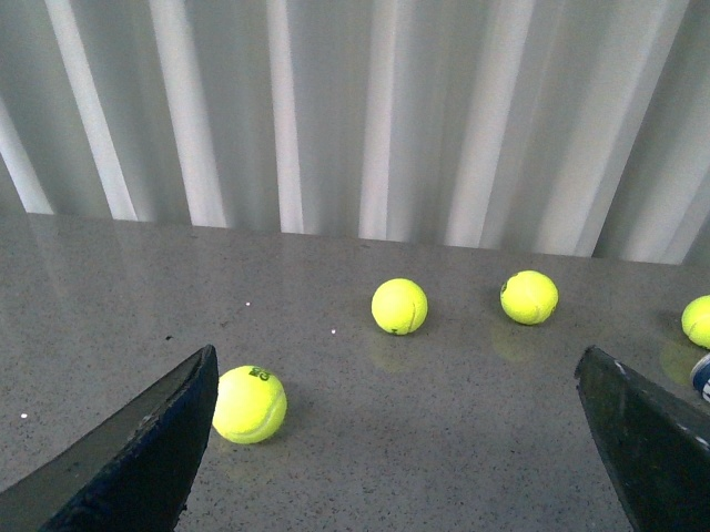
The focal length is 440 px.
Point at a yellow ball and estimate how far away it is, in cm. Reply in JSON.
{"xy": [250, 409], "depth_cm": 36.2}
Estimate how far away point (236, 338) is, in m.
0.515
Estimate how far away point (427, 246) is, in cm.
74.4
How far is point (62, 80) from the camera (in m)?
0.644
